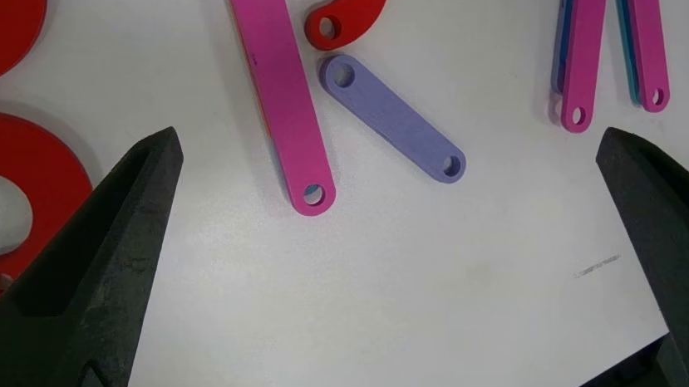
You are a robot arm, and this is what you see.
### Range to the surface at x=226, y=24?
Relative to the camera, the surface at x=226, y=24 sits at a depth of 21.0 centimeters.

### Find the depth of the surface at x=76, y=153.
Looking through the camera, the surface at x=76, y=153 is about 19.8 centimeters away.

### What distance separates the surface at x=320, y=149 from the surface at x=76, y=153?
In the real scene, the surface at x=320, y=149 and the surface at x=76, y=153 are separated by 9.3 centimeters, point to point.

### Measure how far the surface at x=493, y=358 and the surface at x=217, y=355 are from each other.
The distance of the surface at x=493, y=358 from the surface at x=217, y=355 is about 15.4 centimeters.

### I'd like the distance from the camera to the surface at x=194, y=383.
The distance from the camera to the surface at x=194, y=383 comes out to 23.4 centimeters.

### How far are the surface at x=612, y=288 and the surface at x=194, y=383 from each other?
Measured point to point, the surface at x=612, y=288 and the surface at x=194, y=383 are 25.0 centimeters apart.

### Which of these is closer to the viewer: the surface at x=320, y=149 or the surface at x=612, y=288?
Weighing the surface at x=320, y=149 against the surface at x=612, y=288 for camera distance, the nearer is the surface at x=320, y=149.

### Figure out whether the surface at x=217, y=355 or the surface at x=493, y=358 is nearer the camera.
Looking at the surface at x=493, y=358 and the surface at x=217, y=355, what sits nearer the lens is the surface at x=217, y=355.

